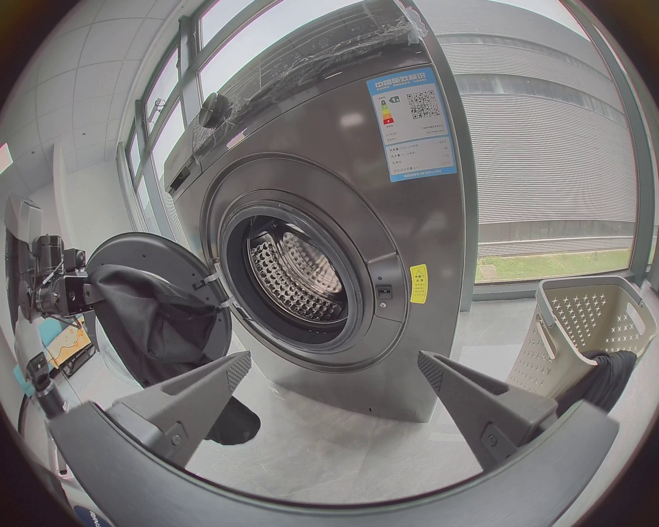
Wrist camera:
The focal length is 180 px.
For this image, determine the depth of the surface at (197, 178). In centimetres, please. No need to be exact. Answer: About 28 cm.
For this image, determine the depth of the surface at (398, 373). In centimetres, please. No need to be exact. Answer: About 29 cm.
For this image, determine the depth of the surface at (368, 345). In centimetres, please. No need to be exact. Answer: About 29 cm.
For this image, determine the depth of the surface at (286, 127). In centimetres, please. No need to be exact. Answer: About 18 cm.
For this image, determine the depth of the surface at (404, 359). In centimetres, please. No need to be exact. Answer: About 26 cm.
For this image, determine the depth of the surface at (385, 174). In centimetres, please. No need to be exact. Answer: About 16 cm.
